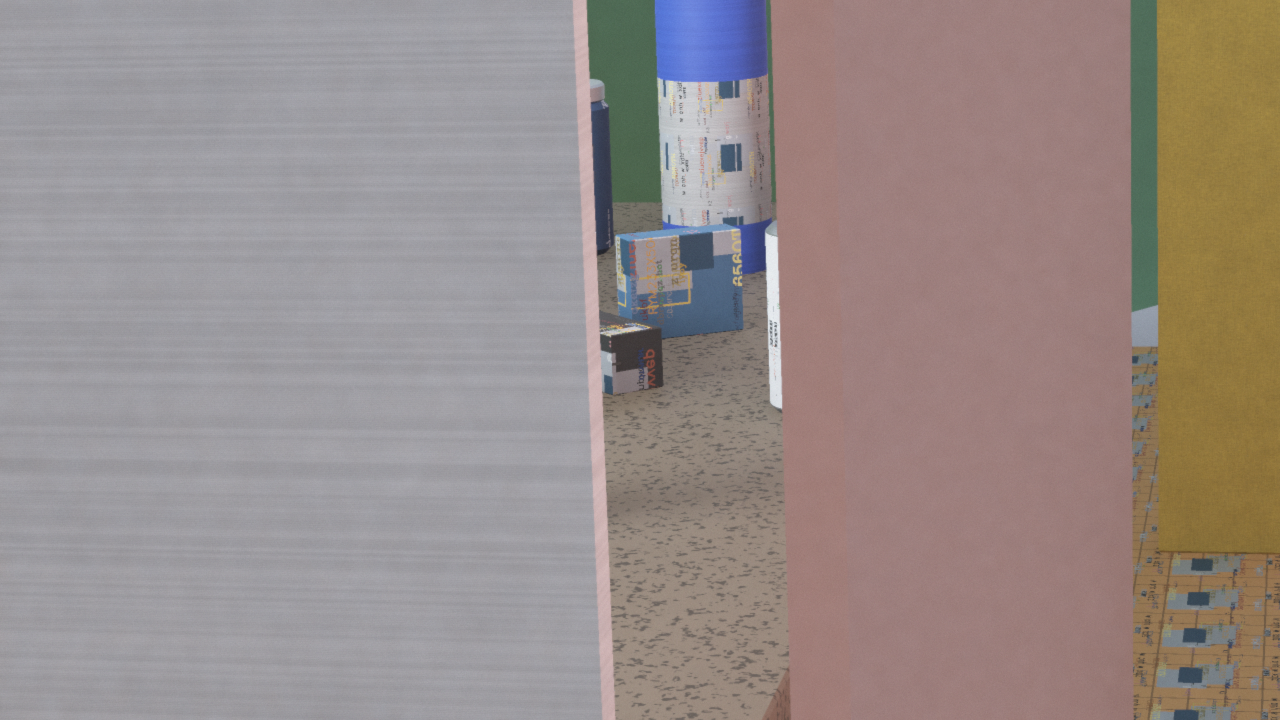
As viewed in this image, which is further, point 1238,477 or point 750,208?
point 1238,477

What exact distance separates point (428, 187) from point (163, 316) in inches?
4.08

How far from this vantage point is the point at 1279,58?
16.188 ft

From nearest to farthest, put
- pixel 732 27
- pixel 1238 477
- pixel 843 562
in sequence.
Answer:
pixel 843 562, pixel 732 27, pixel 1238 477

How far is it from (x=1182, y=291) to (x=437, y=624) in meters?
4.08

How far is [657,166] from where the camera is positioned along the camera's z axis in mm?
5892

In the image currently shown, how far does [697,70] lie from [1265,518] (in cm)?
280.5

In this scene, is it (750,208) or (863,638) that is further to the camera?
(750,208)

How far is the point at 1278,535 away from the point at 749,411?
10.433 ft

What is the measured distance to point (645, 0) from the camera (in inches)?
229.00

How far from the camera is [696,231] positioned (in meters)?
2.31

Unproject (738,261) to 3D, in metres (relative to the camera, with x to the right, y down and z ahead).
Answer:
(0.071, -0.071, 2.312)

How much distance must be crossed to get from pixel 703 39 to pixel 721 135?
77mm

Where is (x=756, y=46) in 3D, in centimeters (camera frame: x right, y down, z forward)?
(9.2, -24.7, 251.0)

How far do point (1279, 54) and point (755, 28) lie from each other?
2596 millimetres

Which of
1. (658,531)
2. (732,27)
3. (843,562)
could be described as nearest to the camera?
(843,562)

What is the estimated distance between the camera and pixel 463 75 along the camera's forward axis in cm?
103.1

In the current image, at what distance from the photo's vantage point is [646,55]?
5836 mm

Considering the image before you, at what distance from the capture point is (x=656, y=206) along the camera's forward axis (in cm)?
287.3

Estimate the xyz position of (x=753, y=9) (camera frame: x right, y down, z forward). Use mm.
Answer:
(89, -275, 2502)

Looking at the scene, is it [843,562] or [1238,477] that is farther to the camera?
[1238,477]

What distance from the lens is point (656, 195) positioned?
5.90 metres

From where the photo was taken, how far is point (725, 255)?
2308mm
